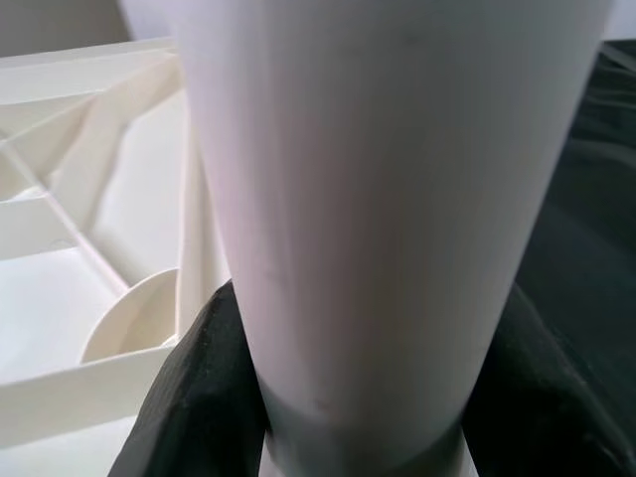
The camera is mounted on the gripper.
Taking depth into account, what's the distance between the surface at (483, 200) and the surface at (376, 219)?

0.5 inches

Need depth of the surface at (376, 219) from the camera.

1.9 inches

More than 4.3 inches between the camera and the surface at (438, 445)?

No

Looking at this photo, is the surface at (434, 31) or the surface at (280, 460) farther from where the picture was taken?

The surface at (280, 460)

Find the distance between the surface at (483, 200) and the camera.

1.9 inches

